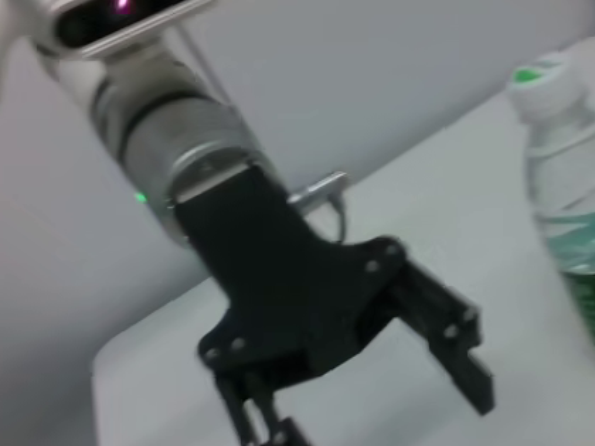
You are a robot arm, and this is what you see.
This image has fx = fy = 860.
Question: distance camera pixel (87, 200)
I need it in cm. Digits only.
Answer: 80.6

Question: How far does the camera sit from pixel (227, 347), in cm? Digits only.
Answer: 34.8

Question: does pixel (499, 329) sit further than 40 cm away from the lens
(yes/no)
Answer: Yes.

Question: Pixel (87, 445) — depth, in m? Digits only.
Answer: 0.874

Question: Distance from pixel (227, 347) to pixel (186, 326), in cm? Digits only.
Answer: 43.0

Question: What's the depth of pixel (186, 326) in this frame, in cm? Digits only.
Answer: 77.1

